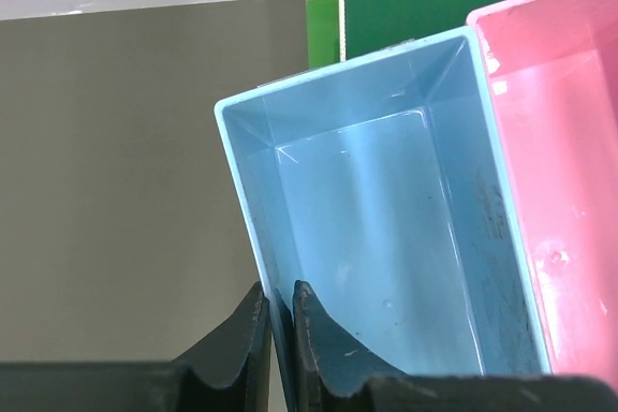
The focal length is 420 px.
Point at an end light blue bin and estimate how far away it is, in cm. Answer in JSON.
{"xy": [366, 161], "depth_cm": 18.0}
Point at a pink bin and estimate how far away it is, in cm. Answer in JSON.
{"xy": [549, 40], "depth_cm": 17.7}
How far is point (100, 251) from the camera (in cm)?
30.6
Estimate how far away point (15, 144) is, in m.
0.321
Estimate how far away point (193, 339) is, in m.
0.292
